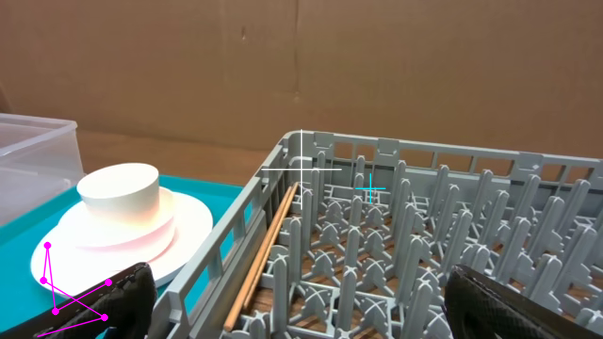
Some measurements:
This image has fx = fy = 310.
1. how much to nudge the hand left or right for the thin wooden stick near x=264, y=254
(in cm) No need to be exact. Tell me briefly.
Maybe 4 cm to the left.
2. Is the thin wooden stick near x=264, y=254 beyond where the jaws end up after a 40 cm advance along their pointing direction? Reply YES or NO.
NO.
